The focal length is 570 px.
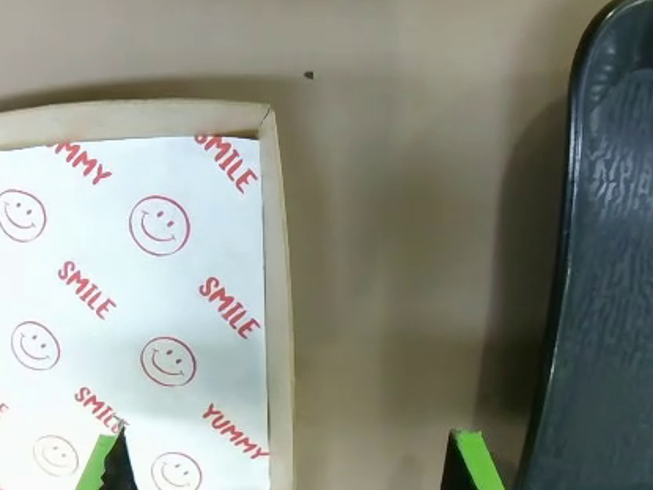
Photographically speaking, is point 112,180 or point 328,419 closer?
point 112,180

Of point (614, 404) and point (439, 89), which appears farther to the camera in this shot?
point (614, 404)

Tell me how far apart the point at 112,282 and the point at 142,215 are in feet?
0.08

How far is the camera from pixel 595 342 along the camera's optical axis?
162 mm

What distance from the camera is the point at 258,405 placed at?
6.82 inches

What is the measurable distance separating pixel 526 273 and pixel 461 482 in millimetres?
70

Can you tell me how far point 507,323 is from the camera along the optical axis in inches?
6.55

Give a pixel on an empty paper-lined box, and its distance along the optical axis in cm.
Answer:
(77, 325), 16.4 cm

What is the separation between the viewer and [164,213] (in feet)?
0.51

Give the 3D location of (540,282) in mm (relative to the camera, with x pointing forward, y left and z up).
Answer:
(163, -64, -10)

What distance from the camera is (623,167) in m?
0.15

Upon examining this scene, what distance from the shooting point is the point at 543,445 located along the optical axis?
0.566 ft

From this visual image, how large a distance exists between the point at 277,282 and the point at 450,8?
0.09 m

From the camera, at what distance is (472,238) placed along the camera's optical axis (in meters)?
0.16

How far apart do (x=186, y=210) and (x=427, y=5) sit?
8.6 cm

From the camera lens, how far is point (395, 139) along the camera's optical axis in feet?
0.50

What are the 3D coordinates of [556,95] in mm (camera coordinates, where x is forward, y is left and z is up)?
(148, -64, 42)
